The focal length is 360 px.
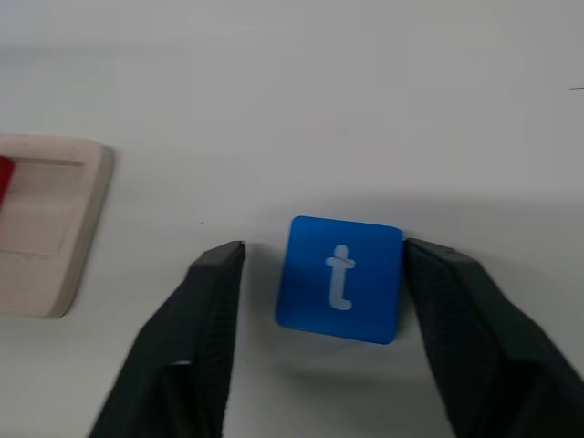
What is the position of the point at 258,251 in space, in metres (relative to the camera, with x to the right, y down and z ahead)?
(-0.010, 0.010, 0.116)

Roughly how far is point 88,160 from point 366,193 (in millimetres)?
100

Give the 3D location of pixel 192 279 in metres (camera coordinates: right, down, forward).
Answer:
(-0.021, 0.013, 0.077)

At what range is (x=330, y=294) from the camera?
0.098 m

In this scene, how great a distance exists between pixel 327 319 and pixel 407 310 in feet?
0.087

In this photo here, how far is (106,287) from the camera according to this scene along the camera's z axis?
4.64 inches

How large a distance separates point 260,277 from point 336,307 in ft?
0.091

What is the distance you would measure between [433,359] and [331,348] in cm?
3.0

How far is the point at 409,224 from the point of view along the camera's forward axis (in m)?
0.114

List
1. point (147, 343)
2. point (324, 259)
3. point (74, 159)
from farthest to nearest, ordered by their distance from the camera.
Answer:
point (74, 159) → point (324, 259) → point (147, 343)

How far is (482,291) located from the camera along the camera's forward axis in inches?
2.72

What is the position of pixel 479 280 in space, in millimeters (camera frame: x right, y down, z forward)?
(38, 12, 72)

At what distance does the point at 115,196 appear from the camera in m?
0.127

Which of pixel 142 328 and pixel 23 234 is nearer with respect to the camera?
pixel 142 328

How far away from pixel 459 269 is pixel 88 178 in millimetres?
122

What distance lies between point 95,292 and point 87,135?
61 mm

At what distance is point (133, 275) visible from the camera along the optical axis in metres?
0.119

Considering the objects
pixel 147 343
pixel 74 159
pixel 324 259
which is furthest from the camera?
pixel 74 159

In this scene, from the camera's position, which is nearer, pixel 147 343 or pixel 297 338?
pixel 147 343

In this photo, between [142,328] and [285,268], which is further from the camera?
[285,268]

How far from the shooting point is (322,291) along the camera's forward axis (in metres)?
0.098

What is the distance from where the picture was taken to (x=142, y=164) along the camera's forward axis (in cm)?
13.1

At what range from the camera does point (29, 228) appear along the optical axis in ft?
0.405
